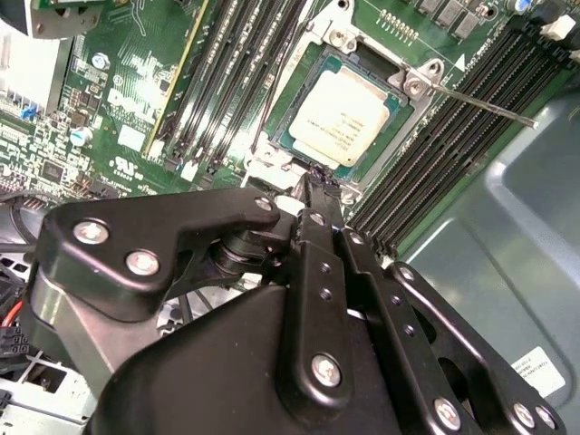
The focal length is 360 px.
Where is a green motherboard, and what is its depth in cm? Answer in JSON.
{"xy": [127, 68], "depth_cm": 18.4}
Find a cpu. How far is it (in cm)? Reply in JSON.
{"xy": [343, 118], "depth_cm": 18.7}
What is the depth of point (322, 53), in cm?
17.6
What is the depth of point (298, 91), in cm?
18.7
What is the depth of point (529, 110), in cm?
19.0
